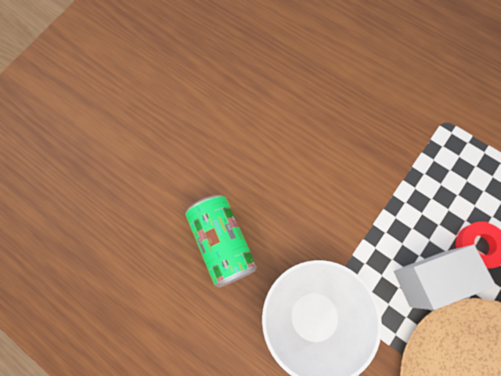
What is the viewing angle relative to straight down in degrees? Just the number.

16

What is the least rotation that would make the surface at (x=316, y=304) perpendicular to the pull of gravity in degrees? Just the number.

0

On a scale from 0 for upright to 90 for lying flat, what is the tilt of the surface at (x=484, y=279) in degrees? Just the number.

90

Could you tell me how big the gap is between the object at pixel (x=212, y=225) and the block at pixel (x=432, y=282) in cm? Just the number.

20

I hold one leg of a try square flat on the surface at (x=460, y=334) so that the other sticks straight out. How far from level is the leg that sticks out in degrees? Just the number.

90

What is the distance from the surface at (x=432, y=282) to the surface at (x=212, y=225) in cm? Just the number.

30

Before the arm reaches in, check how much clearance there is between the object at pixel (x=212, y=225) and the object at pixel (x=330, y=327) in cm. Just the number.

4

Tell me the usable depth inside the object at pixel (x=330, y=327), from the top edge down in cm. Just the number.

7

